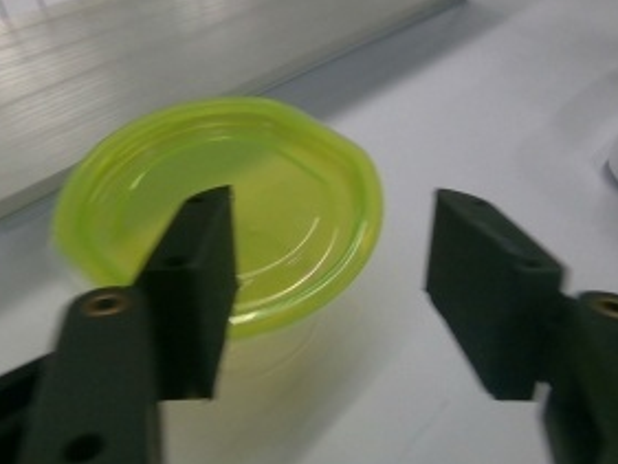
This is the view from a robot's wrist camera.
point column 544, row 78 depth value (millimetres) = 348
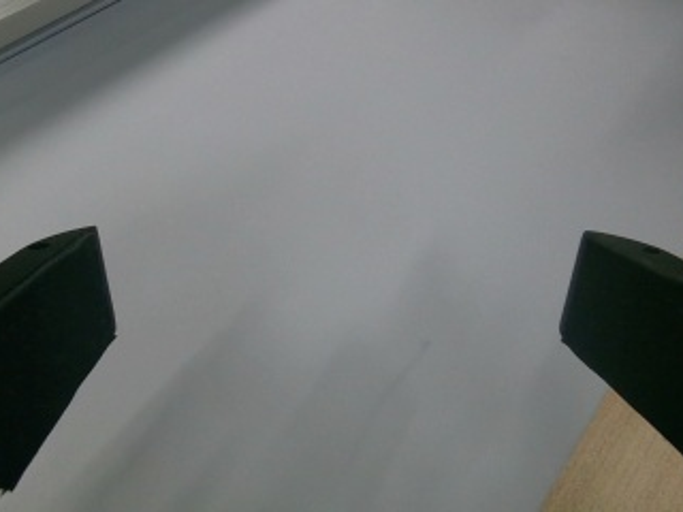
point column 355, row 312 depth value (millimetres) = 137
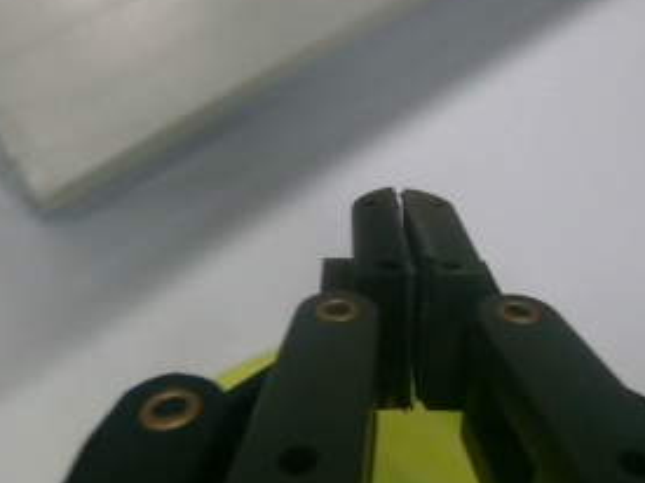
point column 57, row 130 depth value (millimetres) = 186
